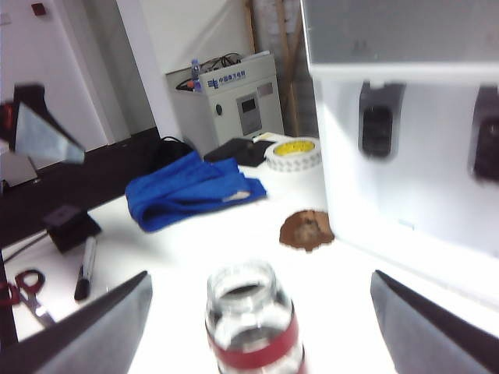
The arm's lateral step to align the jaws with the marker at pixel (82, 291) is 20.6cm to the left.
The left-right offset of the bottle at pixel (252, 325) with respect to the end effector is 0.6cm to the right.
In camera coordinates, the marker at pixel (82, 291) has a depth of 43.7cm.
